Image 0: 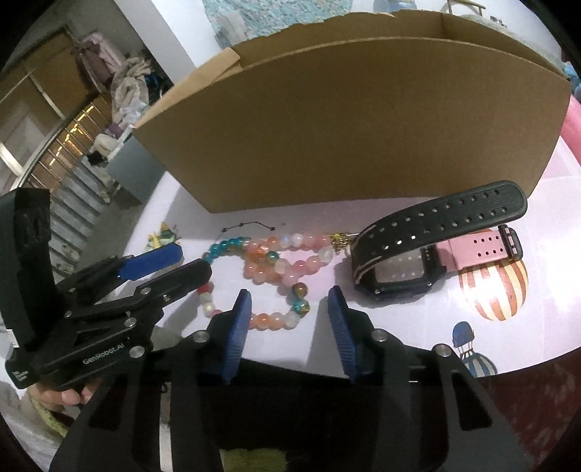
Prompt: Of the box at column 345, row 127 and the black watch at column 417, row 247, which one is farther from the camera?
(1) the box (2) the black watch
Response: (1)

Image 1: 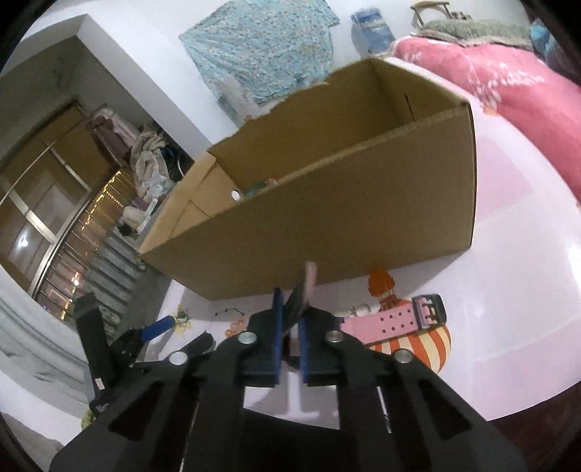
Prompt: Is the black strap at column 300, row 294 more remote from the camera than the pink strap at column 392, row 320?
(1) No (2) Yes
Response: (1)

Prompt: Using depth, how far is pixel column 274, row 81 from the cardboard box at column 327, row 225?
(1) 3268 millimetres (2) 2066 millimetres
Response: (2)

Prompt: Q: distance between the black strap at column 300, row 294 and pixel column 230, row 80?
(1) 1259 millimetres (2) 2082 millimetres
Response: (2)

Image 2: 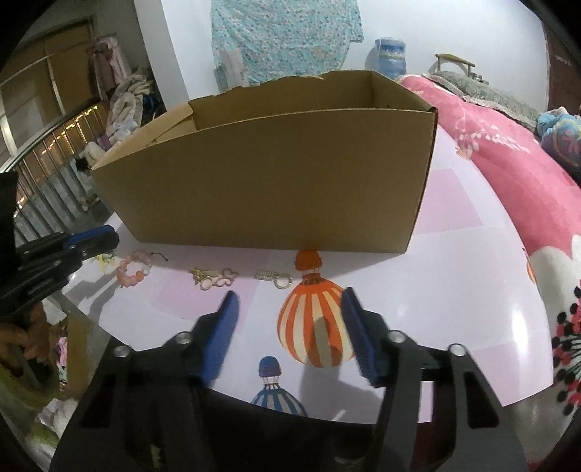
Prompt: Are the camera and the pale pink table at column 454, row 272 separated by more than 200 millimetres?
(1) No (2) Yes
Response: (1)

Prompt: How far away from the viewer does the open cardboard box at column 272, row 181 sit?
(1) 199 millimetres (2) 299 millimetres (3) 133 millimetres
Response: (3)

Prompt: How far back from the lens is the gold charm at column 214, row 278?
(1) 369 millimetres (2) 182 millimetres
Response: (2)

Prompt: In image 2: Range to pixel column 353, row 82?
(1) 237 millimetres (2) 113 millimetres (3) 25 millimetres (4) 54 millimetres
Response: (1)

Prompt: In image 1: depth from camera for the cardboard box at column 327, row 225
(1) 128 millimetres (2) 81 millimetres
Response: (1)

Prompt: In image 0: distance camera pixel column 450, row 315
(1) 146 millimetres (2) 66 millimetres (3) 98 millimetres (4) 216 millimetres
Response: (3)

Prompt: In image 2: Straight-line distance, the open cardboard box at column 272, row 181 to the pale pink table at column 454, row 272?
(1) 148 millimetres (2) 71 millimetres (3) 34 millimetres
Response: (1)

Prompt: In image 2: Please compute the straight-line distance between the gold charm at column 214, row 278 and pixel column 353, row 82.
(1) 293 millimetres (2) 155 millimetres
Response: (1)

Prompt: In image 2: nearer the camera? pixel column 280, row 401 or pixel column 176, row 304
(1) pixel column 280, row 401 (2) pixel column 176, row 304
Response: (1)

